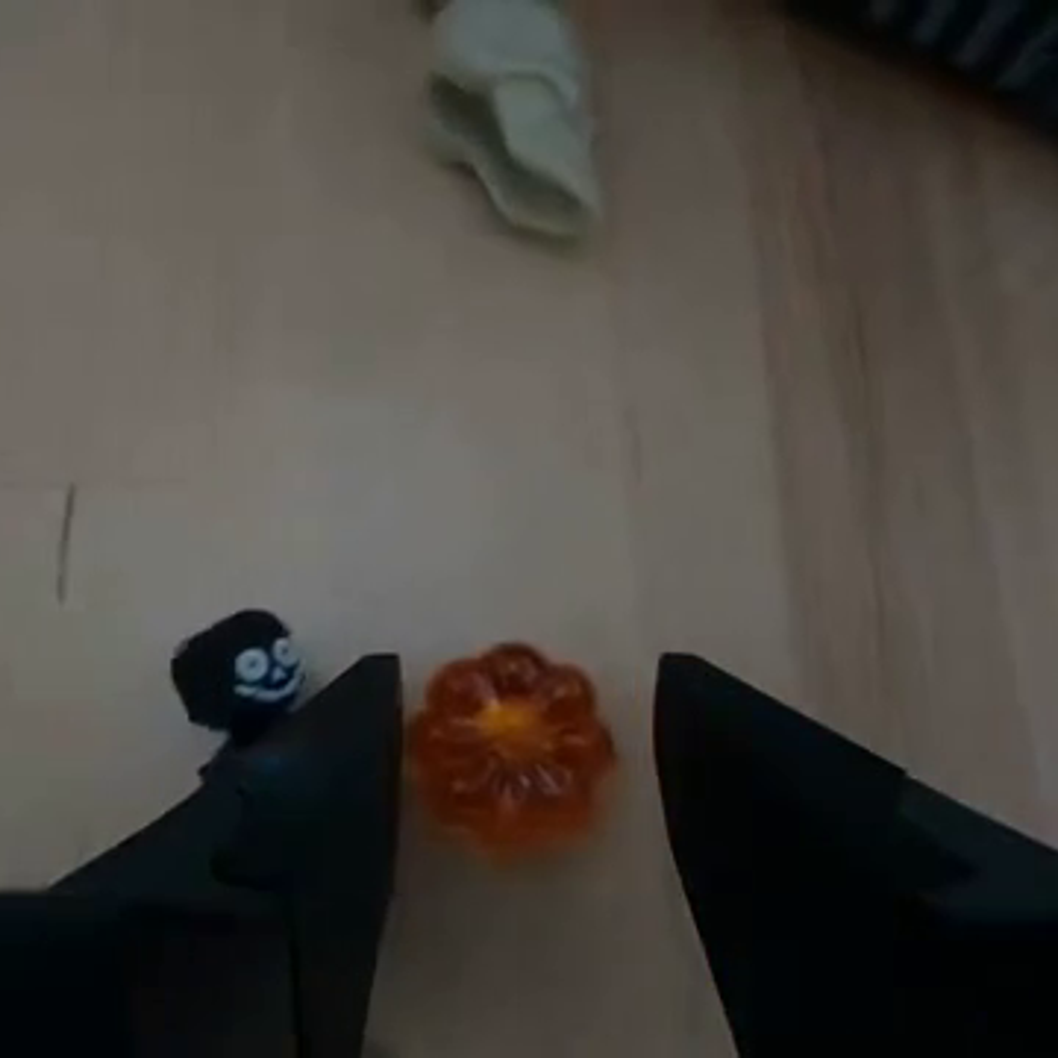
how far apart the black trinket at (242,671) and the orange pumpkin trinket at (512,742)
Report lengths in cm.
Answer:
3.1
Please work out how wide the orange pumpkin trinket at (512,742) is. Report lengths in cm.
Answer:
2.2
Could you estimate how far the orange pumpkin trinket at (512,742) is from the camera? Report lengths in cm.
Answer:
10.7
